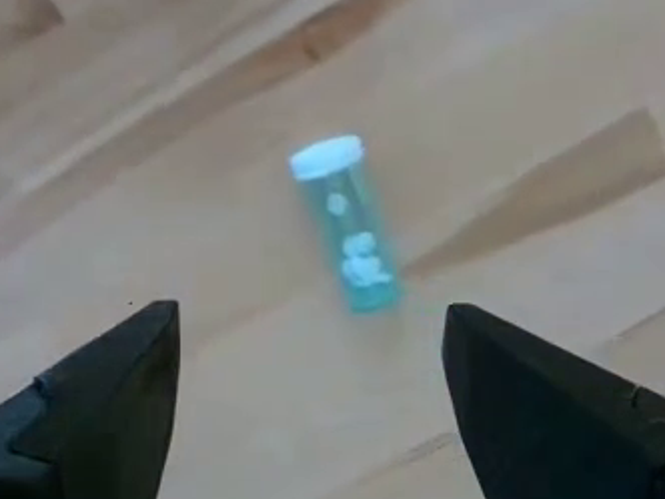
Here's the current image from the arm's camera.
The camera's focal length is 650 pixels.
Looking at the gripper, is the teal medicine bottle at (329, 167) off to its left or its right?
I'd say right.

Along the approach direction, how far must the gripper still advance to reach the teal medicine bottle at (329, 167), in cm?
About 13.4 cm along the axis.

